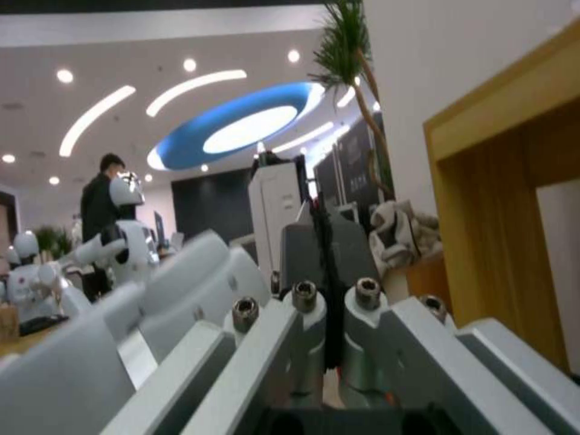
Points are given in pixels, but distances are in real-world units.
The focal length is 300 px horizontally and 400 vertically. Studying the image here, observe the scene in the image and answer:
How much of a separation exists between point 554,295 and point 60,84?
495.2 cm

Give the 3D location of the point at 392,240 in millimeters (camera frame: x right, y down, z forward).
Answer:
(398, 65, 1151)

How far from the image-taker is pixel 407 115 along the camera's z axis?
170.1 cm

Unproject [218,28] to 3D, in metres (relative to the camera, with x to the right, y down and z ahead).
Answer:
(-0.896, -1.777, 3.644)

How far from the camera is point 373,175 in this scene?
99.21 inches

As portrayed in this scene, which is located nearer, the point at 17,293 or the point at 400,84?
the point at 400,84

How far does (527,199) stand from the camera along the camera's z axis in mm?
988

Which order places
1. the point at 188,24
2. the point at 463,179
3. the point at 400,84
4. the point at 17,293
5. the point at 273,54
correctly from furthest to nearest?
the point at 273,54 > the point at 188,24 > the point at 17,293 > the point at 400,84 > the point at 463,179

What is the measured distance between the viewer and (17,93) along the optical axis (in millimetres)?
3715

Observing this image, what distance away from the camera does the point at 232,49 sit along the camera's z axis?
395.6cm

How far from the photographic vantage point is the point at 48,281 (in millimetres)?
1502

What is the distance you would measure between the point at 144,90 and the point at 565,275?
4.71 metres

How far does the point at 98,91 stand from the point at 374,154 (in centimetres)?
379.3

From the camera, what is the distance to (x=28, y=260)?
94.42 inches

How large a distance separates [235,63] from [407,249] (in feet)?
12.40

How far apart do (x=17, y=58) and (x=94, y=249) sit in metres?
3.01

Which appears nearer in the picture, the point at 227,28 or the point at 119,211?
the point at 119,211

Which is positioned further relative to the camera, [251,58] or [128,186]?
[251,58]

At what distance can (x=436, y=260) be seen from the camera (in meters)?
1.06

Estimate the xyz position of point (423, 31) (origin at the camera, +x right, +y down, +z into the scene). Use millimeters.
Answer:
(683, -723, 1508)

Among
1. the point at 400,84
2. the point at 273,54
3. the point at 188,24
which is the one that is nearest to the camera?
the point at 400,84

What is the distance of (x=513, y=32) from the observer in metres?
1.10

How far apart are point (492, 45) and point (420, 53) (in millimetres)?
409
